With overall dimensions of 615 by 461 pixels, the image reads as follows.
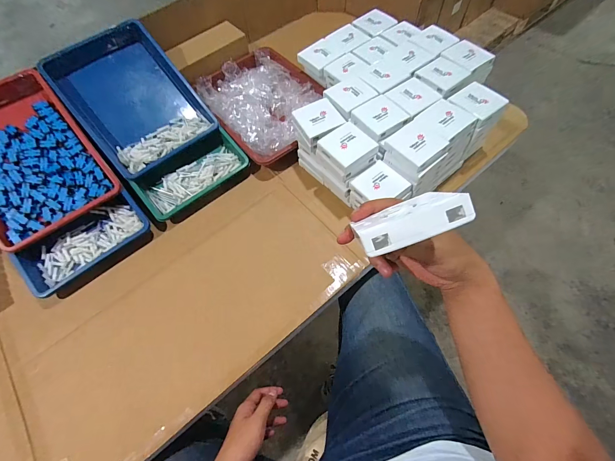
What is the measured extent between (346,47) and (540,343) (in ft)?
4.292

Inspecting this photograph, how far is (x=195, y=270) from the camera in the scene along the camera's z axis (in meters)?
0.609

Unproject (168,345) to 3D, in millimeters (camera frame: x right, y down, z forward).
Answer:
(-253, 209, 549)

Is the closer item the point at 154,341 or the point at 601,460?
the point at 601,460

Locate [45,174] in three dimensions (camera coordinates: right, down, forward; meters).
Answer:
(-0.549, -0.118, 0.633)

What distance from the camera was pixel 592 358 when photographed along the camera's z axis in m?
1.207

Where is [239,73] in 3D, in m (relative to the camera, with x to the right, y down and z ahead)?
(-0.187, -0.432, 0.829)

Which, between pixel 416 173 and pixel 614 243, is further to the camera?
pixel 614 243

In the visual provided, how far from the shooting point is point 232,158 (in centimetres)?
71.5

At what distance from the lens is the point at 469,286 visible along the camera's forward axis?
336 mm

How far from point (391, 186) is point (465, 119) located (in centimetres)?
19.3

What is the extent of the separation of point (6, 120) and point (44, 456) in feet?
2.119

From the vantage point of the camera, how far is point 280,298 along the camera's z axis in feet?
1.894

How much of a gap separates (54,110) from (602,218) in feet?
6.459

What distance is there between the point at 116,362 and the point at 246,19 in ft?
3.094

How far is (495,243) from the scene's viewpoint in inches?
55.77

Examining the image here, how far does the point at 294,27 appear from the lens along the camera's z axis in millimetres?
960

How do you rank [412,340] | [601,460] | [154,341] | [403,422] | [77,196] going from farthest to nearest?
[77,196]
[154,341]
[412,340]
[403,422]
[601,460]

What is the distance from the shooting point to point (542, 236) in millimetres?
1489

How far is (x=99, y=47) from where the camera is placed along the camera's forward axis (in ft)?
2.229

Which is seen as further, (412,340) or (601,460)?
(412,340)

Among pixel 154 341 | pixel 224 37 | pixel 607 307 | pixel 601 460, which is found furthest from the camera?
pixel 607 307

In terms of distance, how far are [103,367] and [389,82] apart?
0.781 m
